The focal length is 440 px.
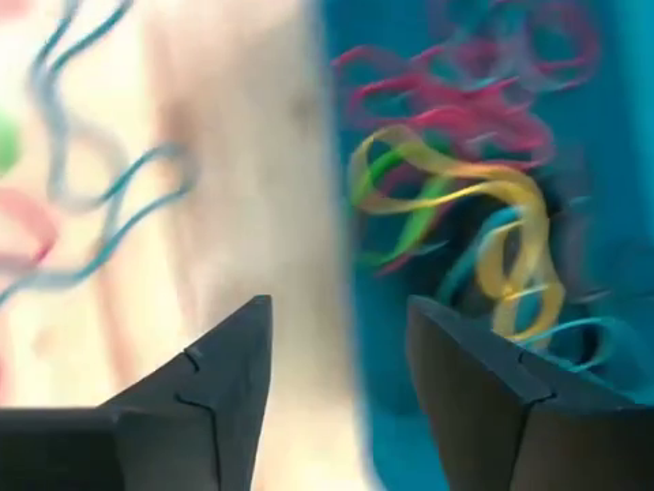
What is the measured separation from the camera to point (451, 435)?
85mm

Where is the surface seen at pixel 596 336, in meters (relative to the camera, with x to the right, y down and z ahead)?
(0.131, 0.044, 0.221)

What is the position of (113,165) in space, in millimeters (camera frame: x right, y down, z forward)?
(-113, -42, 230)

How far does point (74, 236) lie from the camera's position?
22.6 centimetres

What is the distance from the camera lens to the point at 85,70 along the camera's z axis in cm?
23.2

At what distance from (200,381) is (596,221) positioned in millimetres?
239

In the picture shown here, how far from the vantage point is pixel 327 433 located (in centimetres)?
22.9

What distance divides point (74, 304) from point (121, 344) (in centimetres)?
3.3

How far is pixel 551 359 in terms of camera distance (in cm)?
22.0

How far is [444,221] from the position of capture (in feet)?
0.702

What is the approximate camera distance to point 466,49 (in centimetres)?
23.9

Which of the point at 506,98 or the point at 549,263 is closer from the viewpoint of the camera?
the point at 549,263

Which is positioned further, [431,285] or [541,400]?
[431,285]

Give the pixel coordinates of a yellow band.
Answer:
[532,237]

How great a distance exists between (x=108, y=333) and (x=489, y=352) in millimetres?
206

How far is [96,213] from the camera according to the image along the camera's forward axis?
0.747ft

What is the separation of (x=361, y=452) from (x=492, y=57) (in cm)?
21.7

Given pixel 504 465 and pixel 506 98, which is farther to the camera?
pixel 506 98
